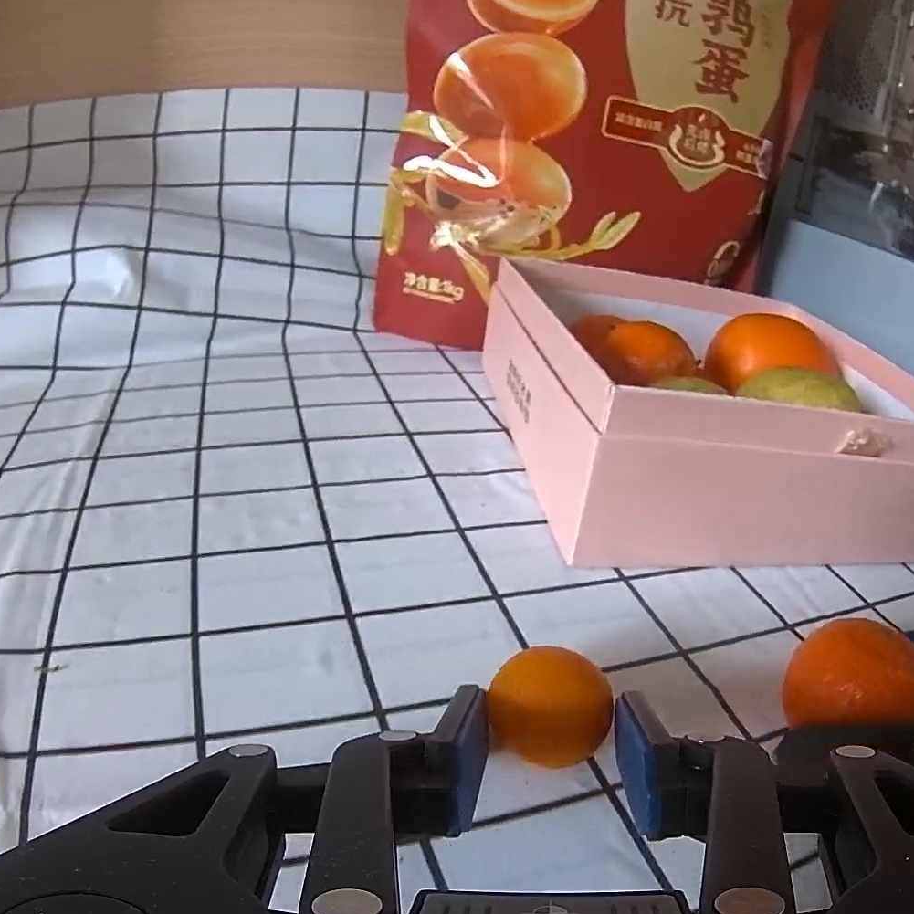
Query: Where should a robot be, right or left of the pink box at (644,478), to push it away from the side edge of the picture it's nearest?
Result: Right.
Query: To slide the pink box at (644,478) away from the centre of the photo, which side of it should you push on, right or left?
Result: Left.
